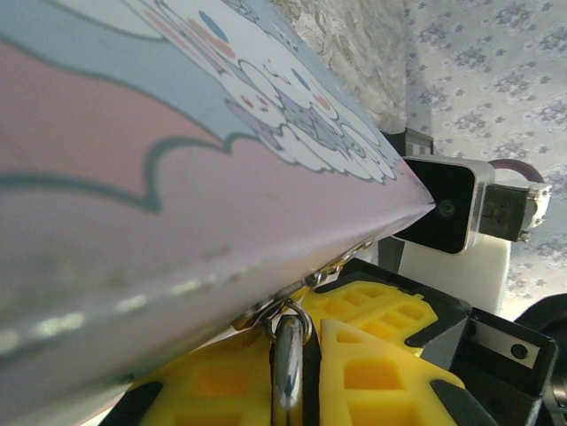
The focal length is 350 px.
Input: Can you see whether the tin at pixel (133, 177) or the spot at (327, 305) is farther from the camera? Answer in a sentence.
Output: Between the tin at pixel (133, 177) and the spot at (327, 305), the object deeper in the scene is the spot at (327, 305).
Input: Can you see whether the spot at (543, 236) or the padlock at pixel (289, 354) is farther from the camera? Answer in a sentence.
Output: Between the spot at (543, 236) and the padlock at pixel (289, 354), the object deeper in the scene is the spot at (543, 236).
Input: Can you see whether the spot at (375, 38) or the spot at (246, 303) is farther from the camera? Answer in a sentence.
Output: Between the spot at (375, 38) and the spot at (246, 303), the object deeper in the scene is the spot at (375, 38).
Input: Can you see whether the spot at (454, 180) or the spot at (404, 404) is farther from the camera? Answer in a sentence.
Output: Between the spot at (454, 180) and the spot at (404, 404), the object deeper in the scene is the spot at (454, 180).
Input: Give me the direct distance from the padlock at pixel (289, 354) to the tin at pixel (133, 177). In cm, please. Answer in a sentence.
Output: Going straight from the padlock at pixel (289, 354) to the tin at pixel (133, 177) covers 4.1 centimeters.
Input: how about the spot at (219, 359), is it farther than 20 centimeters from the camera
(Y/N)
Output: N
